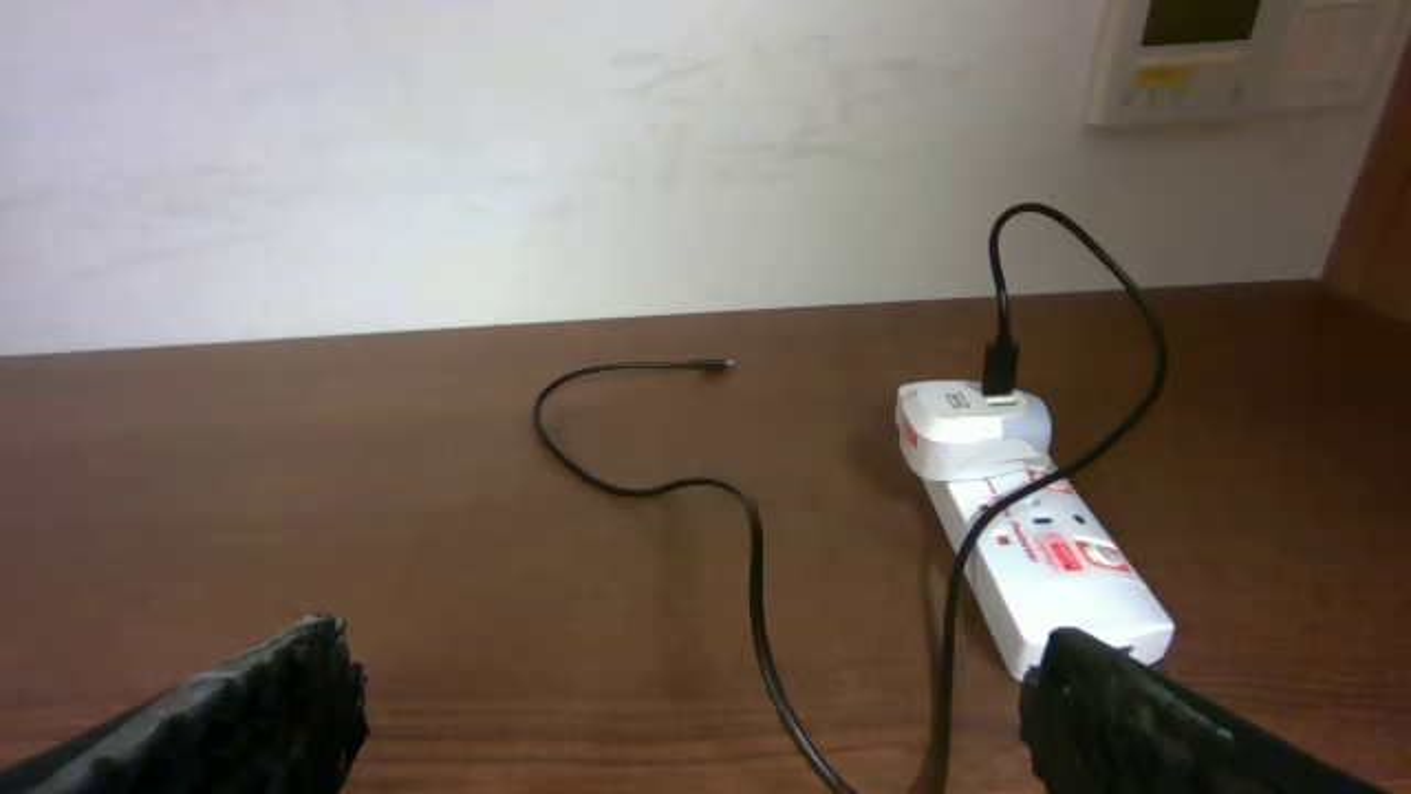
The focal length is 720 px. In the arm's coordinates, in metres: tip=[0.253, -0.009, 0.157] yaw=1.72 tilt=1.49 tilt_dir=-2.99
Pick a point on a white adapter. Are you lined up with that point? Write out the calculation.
White adapter: at (1050, 574)
Going straight down, the gripper lands: below the image
Offset right in the image ≈ 0.138 m
Offset up in the image ≈ 0.160 m
Image right, in the arm's axes = (cos(yaw), sin(yaw)) = (cos(1.72), sin(1.72)) = (-0.149, 0.989)
Image up, in the arm's axes = (-sin(yaw), cos(yaw)) = (-0.989, -0.149)
Move = offset right × image right + offset up × image up = 0.138 × (-0.149, 0.989) + 0.160 × (-0.989, -0.149) = (-0.179, 0.113) m
Goal = tip + move = (0.253, -0.009) + (-0.179, 0.113) = (0.074, 0.104) m
Distance to move = √((-0.179)² + 0.113²) = 0.212 m
Lined up (within 0.02 m)? 0.212 ≥ 0.02, so no
